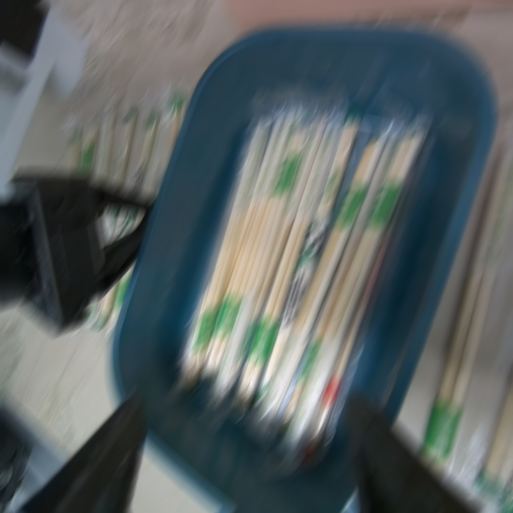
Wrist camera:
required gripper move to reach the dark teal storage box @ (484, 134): right: 0.100 meters / up: 0.076 meters / forward: 0.069 meters
